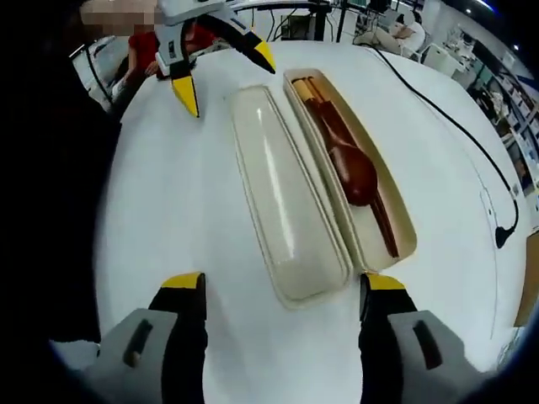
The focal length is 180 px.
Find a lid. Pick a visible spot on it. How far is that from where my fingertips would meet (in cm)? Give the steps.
Where the fingertips would meet: pixel (293, 270), depth ≈ 12.8 cm
Lid: pixel (307, 265), depth ≈ 12.2 cm
Forward = object depth - fingertip depth = 12.2 - 12.8 = -0.6 cm
Right of the fingertips ≈ 1.0 cm
Down from the fingertips ≈ -0.6 cm
Straight-line distance = √(forward² + right² + down²) = √((-0.6)² + 1.0² + (-0.6)²) = 1.3 cm
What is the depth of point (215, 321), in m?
0.105
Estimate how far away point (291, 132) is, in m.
0.170
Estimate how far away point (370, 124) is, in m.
0.178
